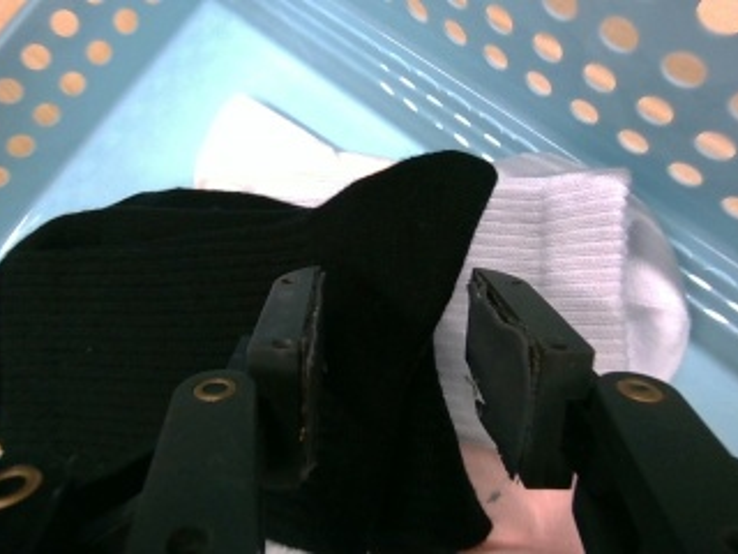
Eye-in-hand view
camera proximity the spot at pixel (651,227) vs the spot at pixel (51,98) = The spot at pixel (651,227)
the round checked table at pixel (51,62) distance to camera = Round checked table not found
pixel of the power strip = No power strip visible
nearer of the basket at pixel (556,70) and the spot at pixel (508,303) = The spot at pixel (508,303)
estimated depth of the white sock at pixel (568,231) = 5.0 inches
